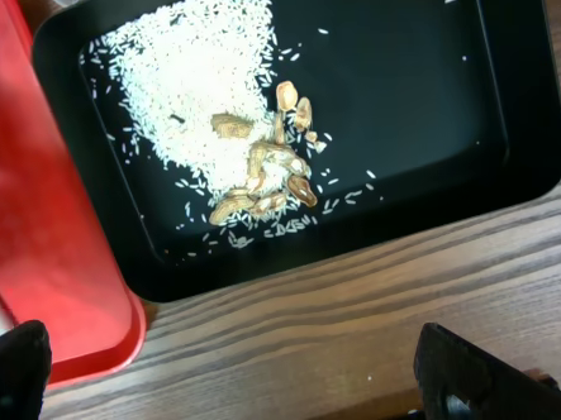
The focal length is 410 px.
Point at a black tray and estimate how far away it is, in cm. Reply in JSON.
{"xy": [438, 115], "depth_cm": 25.7}
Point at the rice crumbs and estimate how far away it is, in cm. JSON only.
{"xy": [198, 79], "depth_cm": 26.3}
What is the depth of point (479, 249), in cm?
27.6
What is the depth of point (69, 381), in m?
0.315
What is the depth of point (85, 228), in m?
0.298
